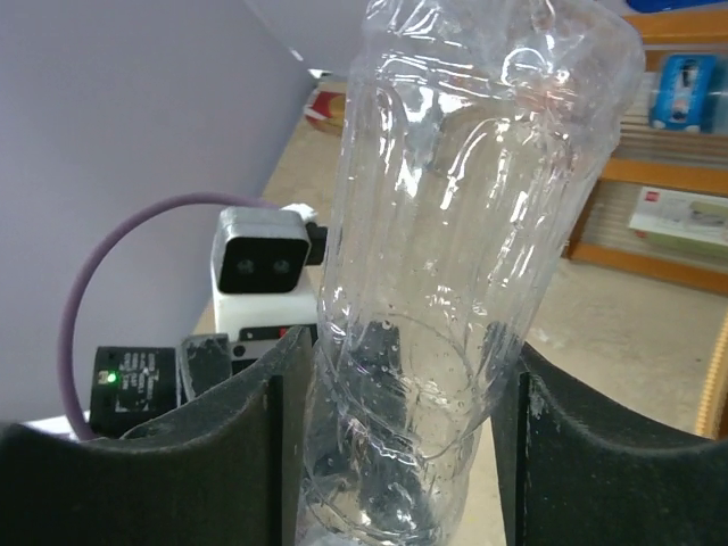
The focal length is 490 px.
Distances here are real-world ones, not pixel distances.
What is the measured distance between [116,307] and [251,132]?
0.410 meters

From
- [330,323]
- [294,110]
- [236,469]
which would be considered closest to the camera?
[236,469]

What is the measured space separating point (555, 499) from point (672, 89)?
0.424 m

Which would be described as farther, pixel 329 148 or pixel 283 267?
pixel 329 148

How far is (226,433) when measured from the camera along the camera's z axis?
7.8cm

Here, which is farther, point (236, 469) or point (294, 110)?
point (294, 110)

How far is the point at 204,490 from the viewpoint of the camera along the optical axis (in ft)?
0.230

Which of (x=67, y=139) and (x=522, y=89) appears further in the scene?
(x=67, y=139)

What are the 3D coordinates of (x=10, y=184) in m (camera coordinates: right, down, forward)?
(-0.494, -0.123, 0.728)

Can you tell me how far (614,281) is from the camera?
560 millimetres

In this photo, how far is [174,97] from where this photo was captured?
86.4cm

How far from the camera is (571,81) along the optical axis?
10.5 cm

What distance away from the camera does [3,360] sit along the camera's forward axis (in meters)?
0.772

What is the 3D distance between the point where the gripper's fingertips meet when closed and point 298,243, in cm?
11.6

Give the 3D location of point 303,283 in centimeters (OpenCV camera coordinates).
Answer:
(-3.3, 0.6, 27.9)

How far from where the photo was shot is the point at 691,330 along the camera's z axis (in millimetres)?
499

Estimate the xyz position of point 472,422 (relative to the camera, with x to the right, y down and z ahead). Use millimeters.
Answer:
(28, 39, 126)

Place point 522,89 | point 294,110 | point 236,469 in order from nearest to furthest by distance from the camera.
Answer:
1. point 236,469
2. point 522,89
3. point 294,110

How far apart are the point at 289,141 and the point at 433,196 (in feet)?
3.057

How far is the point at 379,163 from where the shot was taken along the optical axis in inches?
4.57

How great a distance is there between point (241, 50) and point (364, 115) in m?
0.926

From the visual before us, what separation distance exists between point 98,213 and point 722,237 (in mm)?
865

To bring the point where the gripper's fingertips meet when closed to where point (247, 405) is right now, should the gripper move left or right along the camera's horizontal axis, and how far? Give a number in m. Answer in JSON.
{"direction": "left", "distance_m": 0.032}

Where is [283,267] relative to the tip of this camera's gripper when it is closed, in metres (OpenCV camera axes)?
(-0.053, -0.020, 0.112)

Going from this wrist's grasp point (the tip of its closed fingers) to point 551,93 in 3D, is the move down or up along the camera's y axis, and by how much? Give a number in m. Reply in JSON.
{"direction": "up", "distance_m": 0.057}

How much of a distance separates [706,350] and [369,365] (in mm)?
511

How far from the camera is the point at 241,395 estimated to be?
0.092m
